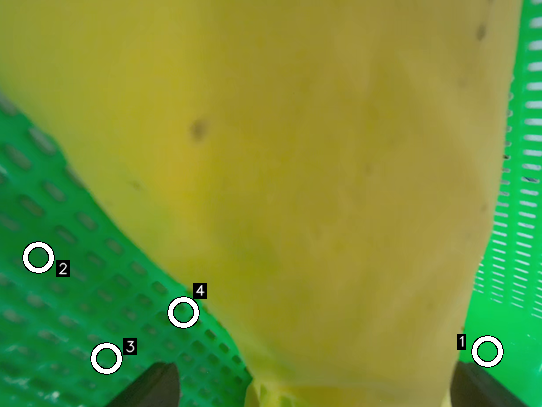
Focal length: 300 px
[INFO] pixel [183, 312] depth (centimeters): 14.3
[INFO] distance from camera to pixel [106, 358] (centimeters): 13.2
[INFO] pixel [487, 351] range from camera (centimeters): 19.9
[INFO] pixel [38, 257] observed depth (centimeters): 10.6
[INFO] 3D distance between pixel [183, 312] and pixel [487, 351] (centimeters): 20.9
